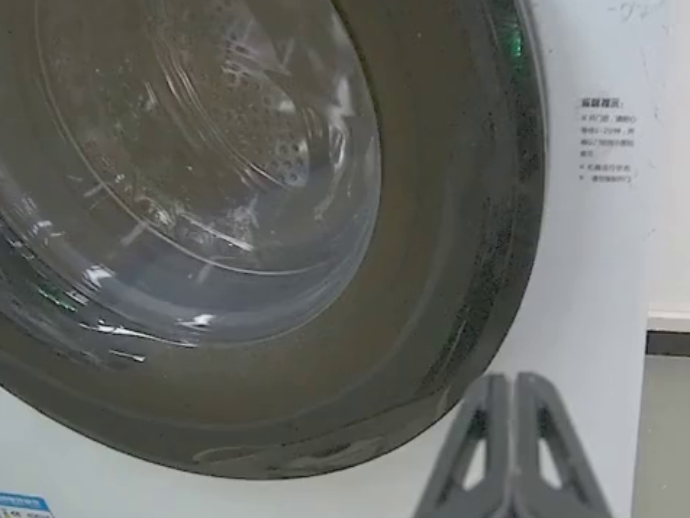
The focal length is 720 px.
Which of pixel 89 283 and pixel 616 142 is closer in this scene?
pixel 616 142

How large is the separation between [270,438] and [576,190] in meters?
0.271

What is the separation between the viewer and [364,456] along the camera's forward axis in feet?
1.585

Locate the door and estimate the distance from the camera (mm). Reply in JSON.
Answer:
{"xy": [473, 128], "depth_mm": 360}

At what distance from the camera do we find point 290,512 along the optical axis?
23.59 inches

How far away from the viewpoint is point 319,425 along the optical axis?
0.486m

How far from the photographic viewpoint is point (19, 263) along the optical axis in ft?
1.850

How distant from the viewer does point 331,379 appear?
1.553 ft

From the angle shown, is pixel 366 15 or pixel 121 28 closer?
pixel 366 15

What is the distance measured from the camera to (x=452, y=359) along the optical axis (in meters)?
0.424

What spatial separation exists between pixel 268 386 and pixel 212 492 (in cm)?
17.7

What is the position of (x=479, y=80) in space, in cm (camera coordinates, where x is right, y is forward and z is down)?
(6.4, 34.7, -8.5)

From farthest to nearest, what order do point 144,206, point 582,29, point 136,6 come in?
point 144,206 → point 136,6 → point 582,29

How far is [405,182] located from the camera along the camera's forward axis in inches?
15.82

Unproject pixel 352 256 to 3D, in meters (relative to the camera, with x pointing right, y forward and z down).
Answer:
(0.006, 0.480, -0.001)

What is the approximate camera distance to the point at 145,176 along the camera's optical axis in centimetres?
56.0

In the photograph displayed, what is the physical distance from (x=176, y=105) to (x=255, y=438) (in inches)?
9.16

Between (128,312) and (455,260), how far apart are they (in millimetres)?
278
